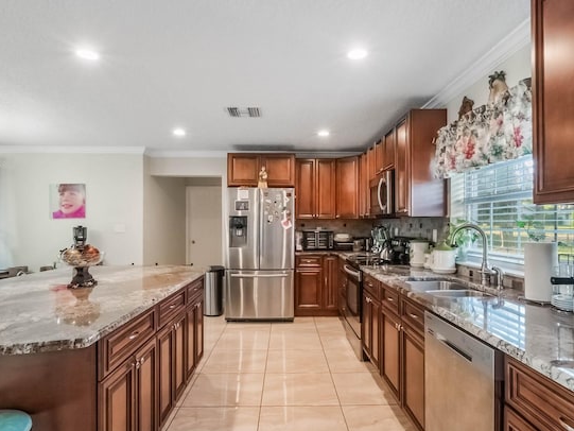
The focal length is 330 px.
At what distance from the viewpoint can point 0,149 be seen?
4.73m

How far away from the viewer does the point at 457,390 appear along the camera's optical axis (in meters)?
1.38

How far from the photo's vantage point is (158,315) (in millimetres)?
1903

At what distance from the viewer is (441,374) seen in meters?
1.52

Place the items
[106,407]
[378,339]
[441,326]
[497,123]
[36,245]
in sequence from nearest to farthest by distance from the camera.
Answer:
[106,407] < [441,326] < [497,123] < [378,339] < [36,245]

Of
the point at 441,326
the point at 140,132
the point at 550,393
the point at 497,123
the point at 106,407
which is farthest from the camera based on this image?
the point at 140,132

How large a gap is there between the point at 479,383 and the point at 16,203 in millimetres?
5892

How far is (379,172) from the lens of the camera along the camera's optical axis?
147 inches

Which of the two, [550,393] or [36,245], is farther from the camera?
[36,245]

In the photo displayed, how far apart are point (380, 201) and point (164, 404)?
106 inches

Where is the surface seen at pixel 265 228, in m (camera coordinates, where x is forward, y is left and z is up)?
(4.32, 0.28, -0.18)

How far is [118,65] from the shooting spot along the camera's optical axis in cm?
233

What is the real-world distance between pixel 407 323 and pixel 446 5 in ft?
5.79

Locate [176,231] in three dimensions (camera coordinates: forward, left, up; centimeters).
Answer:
(601, 202, -30)

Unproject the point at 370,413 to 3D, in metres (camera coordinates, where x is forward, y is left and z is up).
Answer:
(2.23, -0.57, -1.36)

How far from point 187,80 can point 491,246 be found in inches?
104

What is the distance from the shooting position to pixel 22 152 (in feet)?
15.6

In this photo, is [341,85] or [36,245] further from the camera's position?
[36,245]

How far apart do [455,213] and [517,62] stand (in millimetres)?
1167

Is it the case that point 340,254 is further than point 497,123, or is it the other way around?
point 340,254

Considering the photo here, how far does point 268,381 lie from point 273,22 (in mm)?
2572

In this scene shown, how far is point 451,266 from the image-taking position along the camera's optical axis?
2.62 m

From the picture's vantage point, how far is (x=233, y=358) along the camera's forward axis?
10.3 feet
